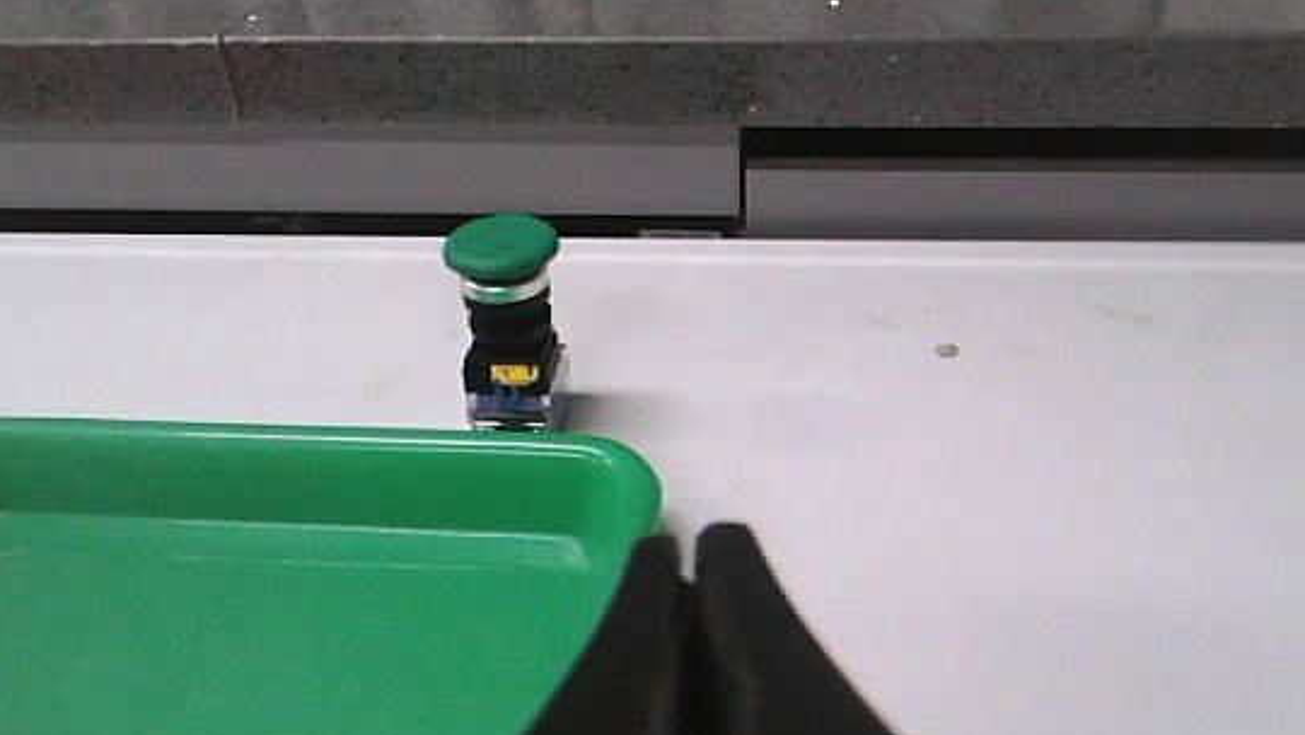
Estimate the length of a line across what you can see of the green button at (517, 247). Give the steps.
Actual size ≈ 3.6 cm
Opposite edges: (445, 247), (557, 247)
Size in pixels = 557 − 445 = 112 px
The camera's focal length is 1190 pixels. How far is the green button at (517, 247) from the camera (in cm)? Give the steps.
Depth = focal length × actual size ÷ size in pixels = 1190 × 3.6 ÷ 112 = 38.2 cm
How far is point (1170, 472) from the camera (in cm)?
39.7
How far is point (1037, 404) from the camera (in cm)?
43.2
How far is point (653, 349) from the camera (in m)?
0.474
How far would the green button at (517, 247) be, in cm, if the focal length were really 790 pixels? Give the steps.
Depth = focal length × actual size ÷ size in pixels = 790 × 3.6 ÷ 112 = 25.4 cm
